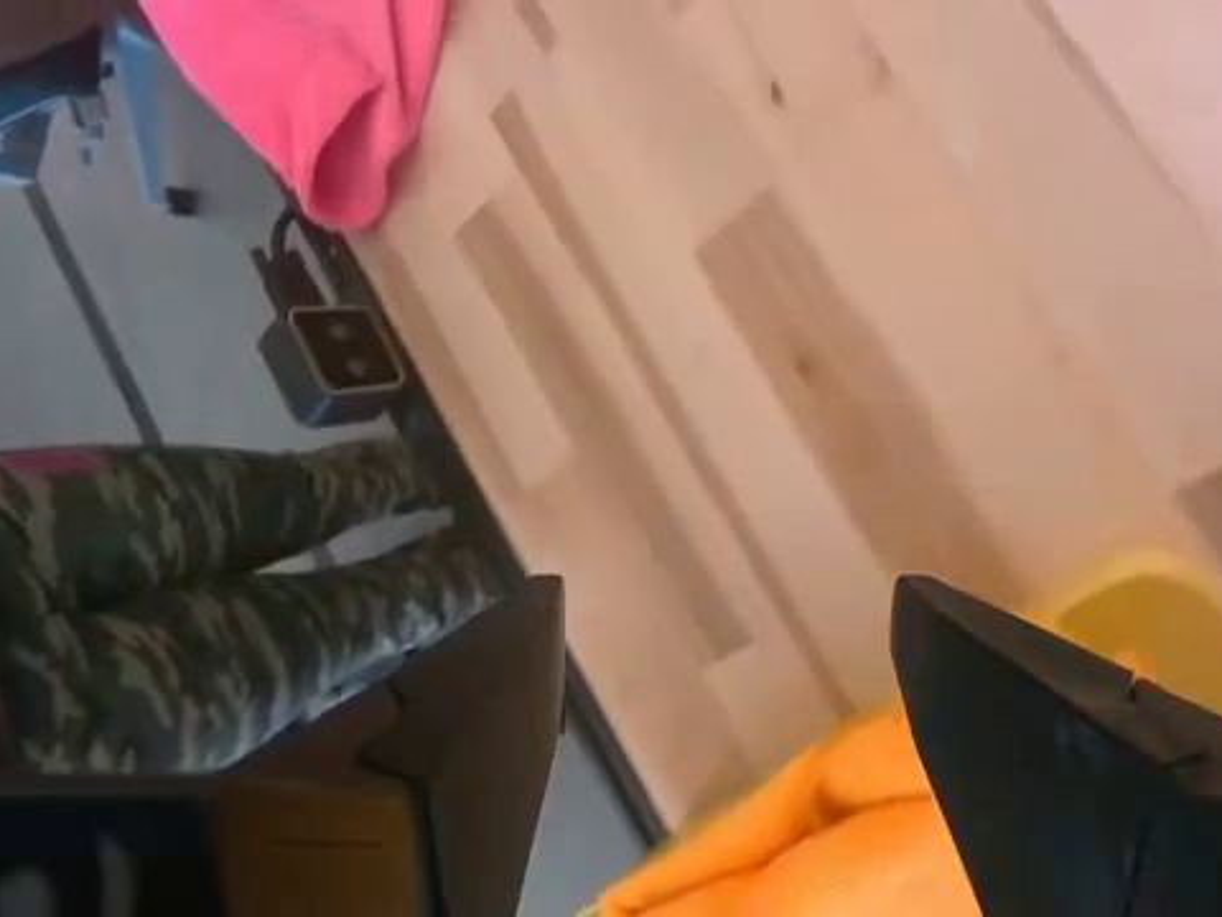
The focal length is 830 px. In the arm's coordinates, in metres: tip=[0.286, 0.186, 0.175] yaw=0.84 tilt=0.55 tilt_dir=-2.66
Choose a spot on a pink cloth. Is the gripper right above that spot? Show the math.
Pink cloth: pixel (309, 67)
Going straight down, the gripper lands at: (970, 437)
Error right in the image ~ -0.279 m
Error up in the image ~ 0.146 m
Image right, in the arm's axes = (cos(yaw), sin(yaw)) = (cos(0.84), sin(0.84)) = (0.667, 0.745)
Image up, in the arm's axes = (-sin(yaw), cos(yaw)) = (-0.745, 0.667)
Move = error right * image right + error up * image up = -0.279 * (0.667, 0.745) + 0.146 * (-0.745, 0.667) = (-0.295, -0.110) m
Target = tip + move = (0.286, 0.186) + (-0.295, -0.110) = (-0.009, 0.076) m
Length of the move = sqrt((-0.295)**2 + (-0.110)**2) = 0.315 m
Lined up (within 0.02 m)? 0.315 >= 0.02, so no
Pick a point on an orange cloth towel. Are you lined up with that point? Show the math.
Orange cloth towel: pixel (831, 844)
Going straight down, the gripper lands at: (970, 437)
Error right in the image ~ -0.027 m
Error up in the image ~ -0.130 m
Image right, in the arm's axes = (cos(yaw), sin(yaw)) = (cos(0.84), sin(0.84)) = (0.667, 0.745)
Image up, in the arm's axes = (-sin(yaw), cos(yaw)) = (-0.745, 0.667)
Move = error right * image right + error up * image up = -0.027 * (0.667, 0.745) + (-0.130) * (-0.745, 0.667) = (0.079, -0.107) m
Target = tip + move = (0.286, 0.186) + (0.079, -0.107) = (0.365, 0.079) m
Length of the move = sqrt(0.079**2 + (-0.107)**2) = 0.133 m
Lined up (within 0.02 m)? 0.133 >= 0.02, so no
